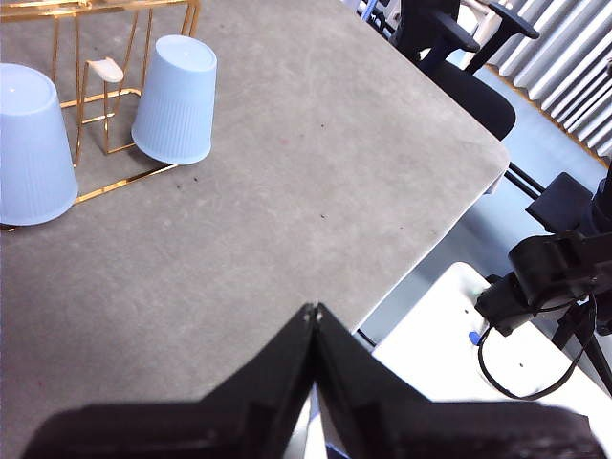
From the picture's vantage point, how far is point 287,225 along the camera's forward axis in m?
0.529

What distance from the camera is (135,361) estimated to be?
37.1 cm

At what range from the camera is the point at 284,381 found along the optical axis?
86 mm

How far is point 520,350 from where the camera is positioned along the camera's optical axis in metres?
0.564

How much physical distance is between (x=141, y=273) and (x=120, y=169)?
132mm

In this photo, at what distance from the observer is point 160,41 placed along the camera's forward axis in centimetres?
39.6

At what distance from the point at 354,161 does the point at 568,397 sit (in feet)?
1.382

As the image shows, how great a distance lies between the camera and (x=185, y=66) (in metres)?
0.395

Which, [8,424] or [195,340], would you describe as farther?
[195,340]

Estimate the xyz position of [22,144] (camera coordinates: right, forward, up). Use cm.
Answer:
(-20.9, 31.4, 6.1)

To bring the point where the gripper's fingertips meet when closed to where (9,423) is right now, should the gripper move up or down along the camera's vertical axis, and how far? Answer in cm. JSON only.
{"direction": "down", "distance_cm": 11.4}

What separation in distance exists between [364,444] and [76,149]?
0.495 m

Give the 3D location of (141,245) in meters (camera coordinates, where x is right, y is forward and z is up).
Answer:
(-0.172, 0.435, -0.015)

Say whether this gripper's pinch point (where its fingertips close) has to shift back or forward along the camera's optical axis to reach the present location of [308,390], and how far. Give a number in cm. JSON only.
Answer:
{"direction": "back", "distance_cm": 2.4}

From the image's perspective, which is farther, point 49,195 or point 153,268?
point 153,268

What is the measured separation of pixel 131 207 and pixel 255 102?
266mm

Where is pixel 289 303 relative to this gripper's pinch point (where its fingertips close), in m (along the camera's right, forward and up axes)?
(-0.026, 0.334, -0.052)

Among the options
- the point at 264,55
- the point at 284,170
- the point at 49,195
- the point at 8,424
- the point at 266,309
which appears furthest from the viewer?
the point at 264,55

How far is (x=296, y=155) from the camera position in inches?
23.99

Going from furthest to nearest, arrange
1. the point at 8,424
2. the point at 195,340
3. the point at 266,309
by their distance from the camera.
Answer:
the point at 266,309 → the point at 195,340 → the point at 8,424

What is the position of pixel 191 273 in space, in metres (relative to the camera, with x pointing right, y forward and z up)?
(-0.123, 0.440, -0.045)

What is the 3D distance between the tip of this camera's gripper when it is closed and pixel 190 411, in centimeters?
7.8

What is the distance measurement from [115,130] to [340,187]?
29.2 centimetres

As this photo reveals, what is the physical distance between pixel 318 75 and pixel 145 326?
0.526 metres

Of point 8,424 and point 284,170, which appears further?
point 284,170

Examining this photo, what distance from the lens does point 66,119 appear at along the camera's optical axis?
0.488 meters

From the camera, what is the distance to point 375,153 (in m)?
0.684
